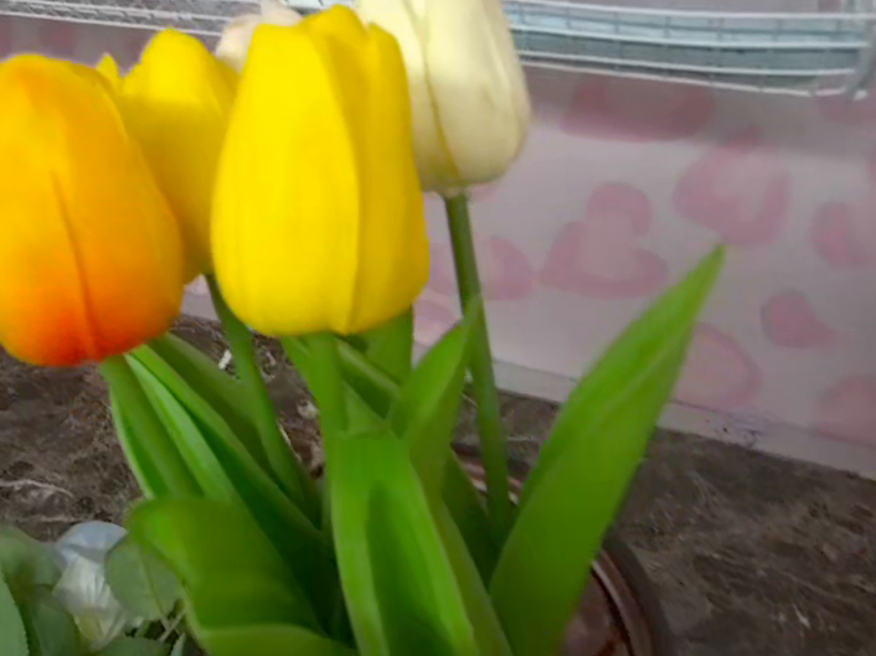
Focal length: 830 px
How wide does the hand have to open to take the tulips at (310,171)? ~2.8cm
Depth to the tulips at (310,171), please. ~11.0cm
